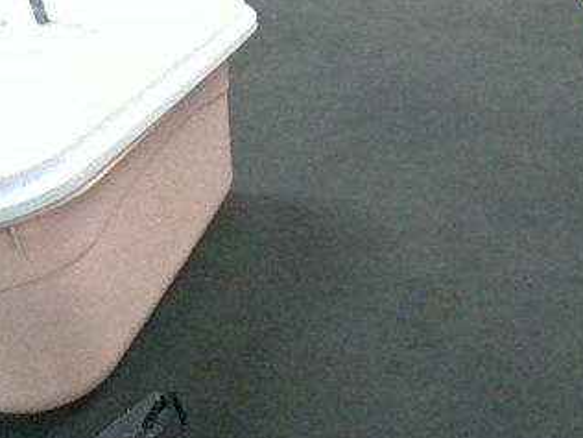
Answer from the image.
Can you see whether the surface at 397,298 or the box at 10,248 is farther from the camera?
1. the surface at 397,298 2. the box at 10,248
1. the surface at 397,298
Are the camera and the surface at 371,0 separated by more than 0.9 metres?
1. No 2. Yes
2. Yes
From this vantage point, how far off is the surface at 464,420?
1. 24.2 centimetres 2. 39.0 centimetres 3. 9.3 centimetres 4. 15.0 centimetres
2. 39.0 centimetres
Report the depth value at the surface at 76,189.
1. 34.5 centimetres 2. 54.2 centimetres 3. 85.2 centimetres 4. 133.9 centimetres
1. 34.5 centimetres
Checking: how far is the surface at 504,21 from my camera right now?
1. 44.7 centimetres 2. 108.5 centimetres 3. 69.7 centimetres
2. 108.5 centimetres
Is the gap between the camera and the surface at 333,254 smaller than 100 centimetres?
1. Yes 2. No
1. Yes
